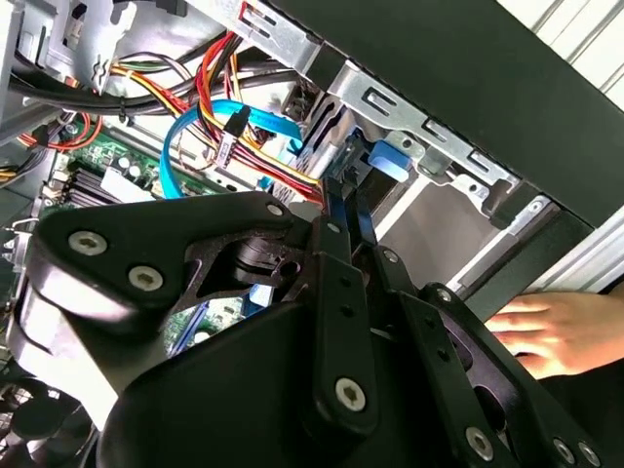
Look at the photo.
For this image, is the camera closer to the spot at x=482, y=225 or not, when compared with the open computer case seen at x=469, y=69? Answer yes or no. no
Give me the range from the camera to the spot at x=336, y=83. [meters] 0.128 m
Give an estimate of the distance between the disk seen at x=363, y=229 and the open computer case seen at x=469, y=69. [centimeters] 6.2 cm
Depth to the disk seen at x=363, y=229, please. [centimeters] 13.9 cm
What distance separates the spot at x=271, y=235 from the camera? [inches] 4.4 in
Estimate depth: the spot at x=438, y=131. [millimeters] 137 mm
